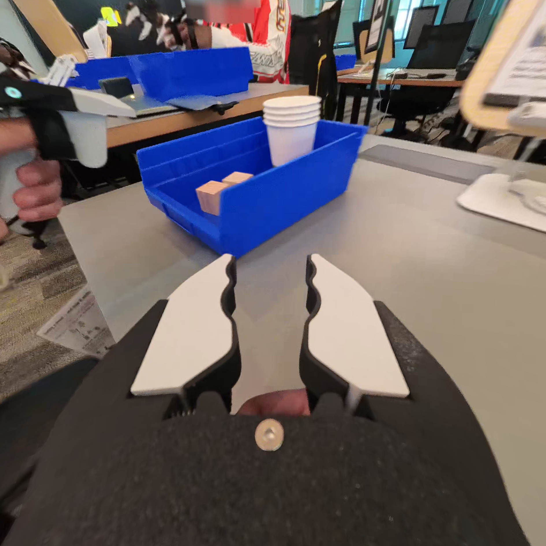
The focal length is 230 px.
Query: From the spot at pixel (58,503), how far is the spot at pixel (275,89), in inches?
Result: Roughly 36.0 in.
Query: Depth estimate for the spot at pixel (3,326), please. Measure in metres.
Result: About 1.162 m from the camera.
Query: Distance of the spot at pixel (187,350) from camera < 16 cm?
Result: yes
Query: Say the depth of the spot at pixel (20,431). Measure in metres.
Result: Maybe 0.204 m.
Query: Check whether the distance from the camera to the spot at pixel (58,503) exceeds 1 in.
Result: yes
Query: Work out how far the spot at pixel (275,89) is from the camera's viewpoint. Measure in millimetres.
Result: 722 mm from the camera.
